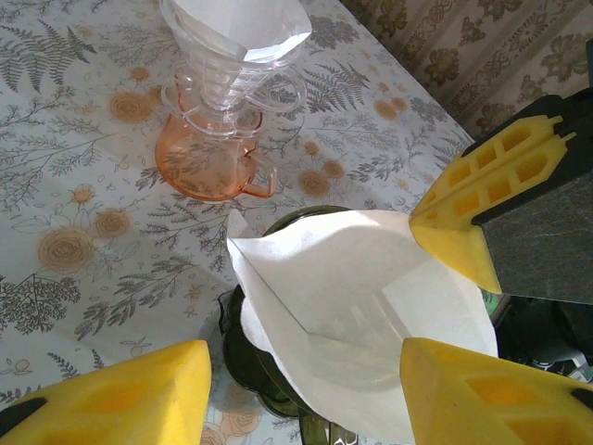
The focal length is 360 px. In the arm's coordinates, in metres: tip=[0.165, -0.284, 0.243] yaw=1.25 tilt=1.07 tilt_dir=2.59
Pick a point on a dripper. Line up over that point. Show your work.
Dripper: at (248, 364)
Where the gripper would land: (191, 420)
Error right in the picture ~ 0.016 m
Error up in the picture ~ 0.023 m
Picture right, in the arm's axes = (cos(yaw), sin(yaw)) = (cos(1.25), sin(1.25)) = (0.315, 0.949)
Picture up, in the arm's axes = (-sin(yaw), cos(yaw)) = (-0.949, 0.315)
Move = error right * picture right + error up * picture up = 0.016 * (0.315, 0.949) + 0.023 * (-0.949, 0.315) = (-0.017, 0.022) m
New position = tip + move = (0.165, -0.284) + (-0.017, 0.022) = (0.148, -0.262) m
Length of the move = sqrt((-0.017)**2 + 0.022**2) = 0.028 m
Lined up to begin with (within 0.02 m)? 0.028 >= 0.02, so no
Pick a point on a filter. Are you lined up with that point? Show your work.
Filter: at (361, 297)
Where the gripper would land: (191, 420)
Error right in the picture ~ 0.044 m
Error up in the picture ~ 0.037 m
Picture right, in the arm's axes = (cos(yaw), sin(yaw)) = (cos(1.25), sin(1.25)) = (0.315, 0.949)
Picture up, in the arm's axes = (-sin(yaw), cos(yaw)) = (-0.949, 0.315)
Move = error right * picture right + error up * picture up = 0.044 * (0.315, 0.949) + 0.037 * (-0.949, 0.315) = (-0.021, 0.053) m
New position = tip + move = (0.165, -0.284) + (-0.021, 0.053) = (0.144, -0.231) m
Length of the move = sqrt((-0.021)**2 + 0.053**2) = 0.057 m
Lined up (within 0.02 m)? 0.057 >= 0.02, so no
